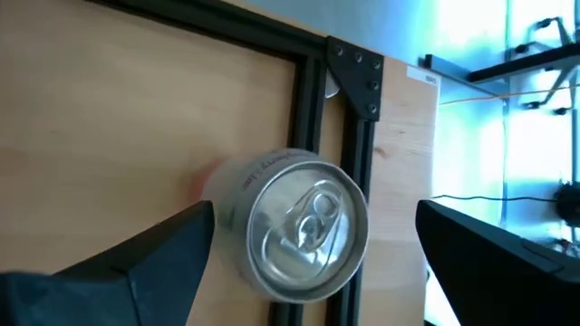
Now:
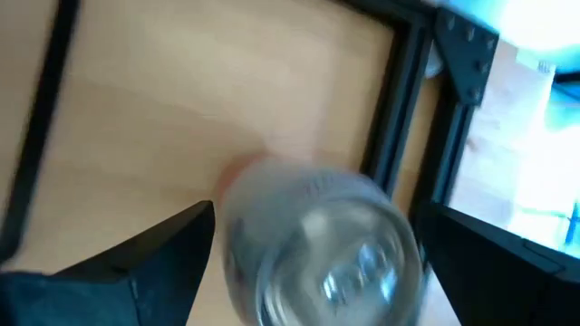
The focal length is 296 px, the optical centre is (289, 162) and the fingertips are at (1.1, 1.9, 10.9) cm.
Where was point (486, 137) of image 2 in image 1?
[393, 144]
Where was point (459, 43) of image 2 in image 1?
[350, 68]
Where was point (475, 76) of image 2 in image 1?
[369, 93]
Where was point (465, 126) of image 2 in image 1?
[369, 138]
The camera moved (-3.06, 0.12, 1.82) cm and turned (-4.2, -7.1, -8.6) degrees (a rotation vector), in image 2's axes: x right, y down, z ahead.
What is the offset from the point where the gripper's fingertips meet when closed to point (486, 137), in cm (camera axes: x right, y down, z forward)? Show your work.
In image 1: (393, 144)
Lens distortion: small
Without the rotation = (393, 144) rotated by (4.2, 7.1, 8.6) degrees = (440, 140)
Shift in x = 440 - 486 = -46 px
Pixels from centre = 440 - 289 = 151 px
Depth = (focal length * move right - pixels from centre * move ahead) / shift = (296 * (-3.06) - 151 * 1.82) / (-46) = (-905.76 - 274.82) / (-46) = -1180.58 / (-46) = 25.7 cm
Right of the camera ~ 17.3 cm
Down from the camera ~ -2.2 cm
From the fingertips = (right, down, depth) - fingertips = (17.3, -2.2, 25.7) - (1.1, 1.9, 10.9) = (16.2, -4.1, 14.8) cm
Between the fingers? no
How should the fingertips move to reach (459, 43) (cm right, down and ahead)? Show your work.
In image 1: (350, 68)
Lens distortion: small
Without the rotation = (350, 68) rotated by (4.2, 7.1, 8.6) degrees = (408, 53)
Shift in x = 408 - 459 = -51 px
Pixels from centre = 408 - 289 = 119 px
Depth = (focal length * move right - pixels from centre * move ahead) / shift = (296 * (-3.06) - 119 * 1.82) / (-51) = (-905.76 - 216.58) / (-51) = -1122.34 / (-51) = 22.0 cm
Right of the camera ~ 12.8 cm
Down from the camera ~ -8.9 cm
From the fingertips = (right, down, depth) - fingertips = (12.8, -8.9, 22.0) - (1.1, 1.9, 10.9) = (11.7, -10.8, 11.1) cm
Between the fingers? no
